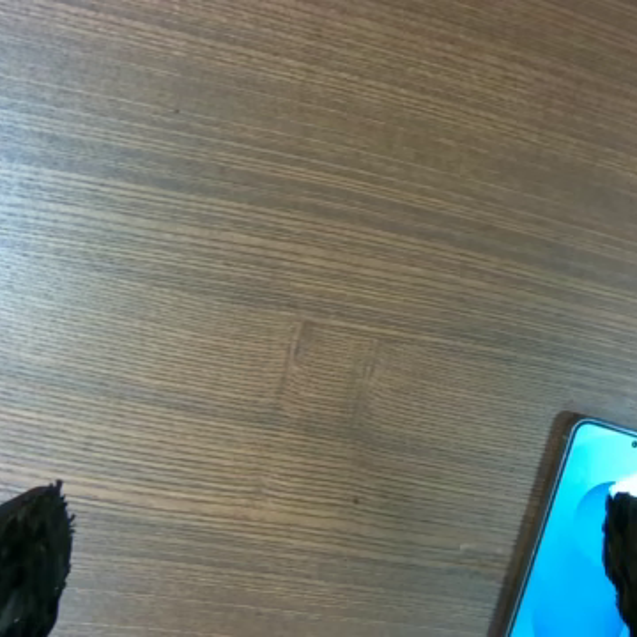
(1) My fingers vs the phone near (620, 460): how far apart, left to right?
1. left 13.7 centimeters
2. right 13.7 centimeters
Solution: 2. right 13.7 centimeters
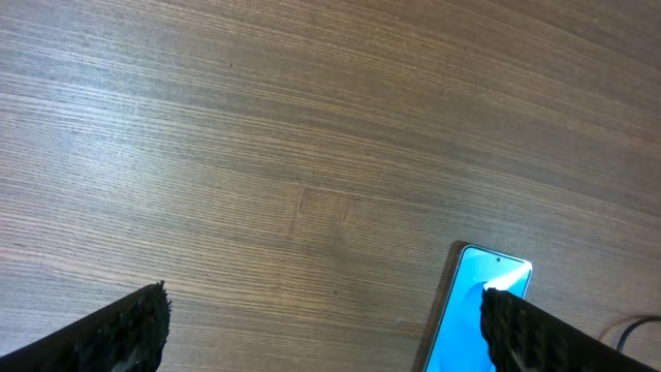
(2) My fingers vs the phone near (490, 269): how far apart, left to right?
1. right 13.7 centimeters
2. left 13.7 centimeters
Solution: 1. right 13.7 centimeters
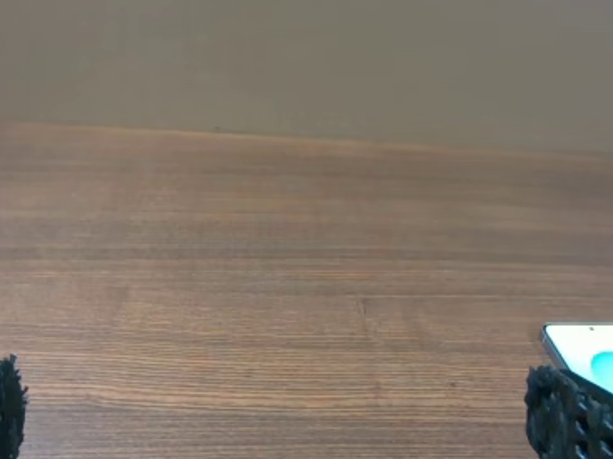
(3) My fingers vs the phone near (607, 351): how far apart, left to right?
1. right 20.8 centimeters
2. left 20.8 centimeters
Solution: 1. right 20.8 centimeters
